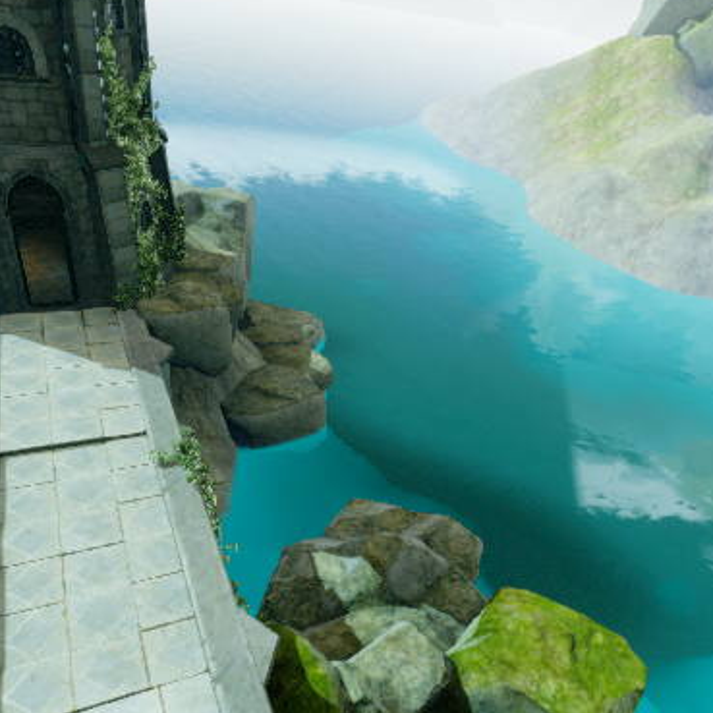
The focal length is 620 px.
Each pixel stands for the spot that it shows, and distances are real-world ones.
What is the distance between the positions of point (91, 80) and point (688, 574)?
1133 inches

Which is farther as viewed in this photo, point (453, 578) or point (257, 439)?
point (257, 439)

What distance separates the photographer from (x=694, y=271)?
3965cm

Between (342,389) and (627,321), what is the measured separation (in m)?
18.3

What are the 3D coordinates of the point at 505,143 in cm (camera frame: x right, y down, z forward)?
(1487, -2065, 6280)

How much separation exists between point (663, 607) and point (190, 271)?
21.5 m

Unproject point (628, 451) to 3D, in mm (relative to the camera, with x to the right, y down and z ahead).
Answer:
(15150, 5305, 33150)

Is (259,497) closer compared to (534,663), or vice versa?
(534,663)

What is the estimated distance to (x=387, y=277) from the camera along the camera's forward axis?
47.5 meters

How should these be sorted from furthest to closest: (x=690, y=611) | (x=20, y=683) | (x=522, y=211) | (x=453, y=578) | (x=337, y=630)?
(x=522, y=211) → (x=690, y=611) → (x=453, y=578) → (x=337, y=630) → (x=20, y=683)

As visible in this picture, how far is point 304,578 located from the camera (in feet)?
48.8

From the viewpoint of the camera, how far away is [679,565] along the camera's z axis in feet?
88.0

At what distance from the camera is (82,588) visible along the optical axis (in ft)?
33.7

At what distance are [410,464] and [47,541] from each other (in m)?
24.7

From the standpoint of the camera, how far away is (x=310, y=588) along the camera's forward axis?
14586 mm

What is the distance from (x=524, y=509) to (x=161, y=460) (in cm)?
2160

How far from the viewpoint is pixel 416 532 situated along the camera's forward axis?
17.6m

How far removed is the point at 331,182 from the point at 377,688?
59.4m

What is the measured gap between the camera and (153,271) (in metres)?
20.4

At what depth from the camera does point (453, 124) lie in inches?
2780

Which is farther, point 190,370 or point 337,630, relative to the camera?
point 190,370

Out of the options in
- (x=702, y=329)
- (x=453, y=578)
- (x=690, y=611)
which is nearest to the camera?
(x=453, y=578)

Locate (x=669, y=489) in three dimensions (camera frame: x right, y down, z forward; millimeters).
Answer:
(17135, 7320, 32333)
